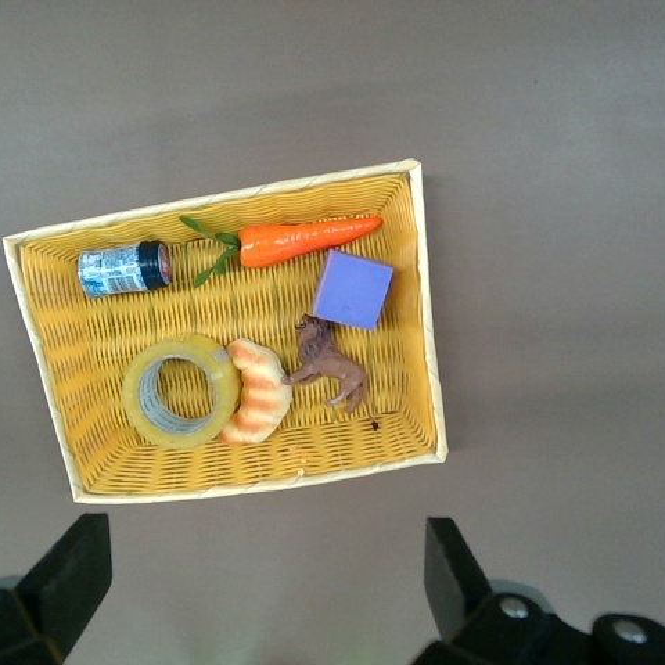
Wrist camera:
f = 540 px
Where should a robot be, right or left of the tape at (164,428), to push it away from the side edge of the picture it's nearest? left
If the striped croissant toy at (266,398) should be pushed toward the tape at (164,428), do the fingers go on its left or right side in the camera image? right
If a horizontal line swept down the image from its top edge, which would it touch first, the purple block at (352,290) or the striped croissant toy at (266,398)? the purple block
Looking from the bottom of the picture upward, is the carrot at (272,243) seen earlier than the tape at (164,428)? no
